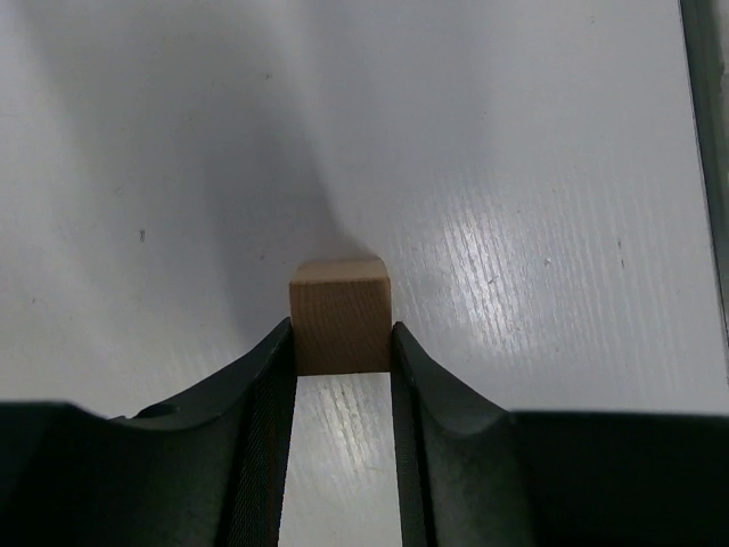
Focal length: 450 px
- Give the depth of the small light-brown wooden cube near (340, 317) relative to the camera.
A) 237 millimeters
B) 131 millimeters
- B
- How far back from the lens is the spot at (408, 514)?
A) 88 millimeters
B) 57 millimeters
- A
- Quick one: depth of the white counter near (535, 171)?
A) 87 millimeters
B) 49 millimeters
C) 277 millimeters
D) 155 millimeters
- D
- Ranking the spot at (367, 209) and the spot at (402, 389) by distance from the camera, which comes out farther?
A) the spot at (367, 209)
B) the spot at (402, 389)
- A
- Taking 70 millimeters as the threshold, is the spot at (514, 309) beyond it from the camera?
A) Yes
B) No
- A
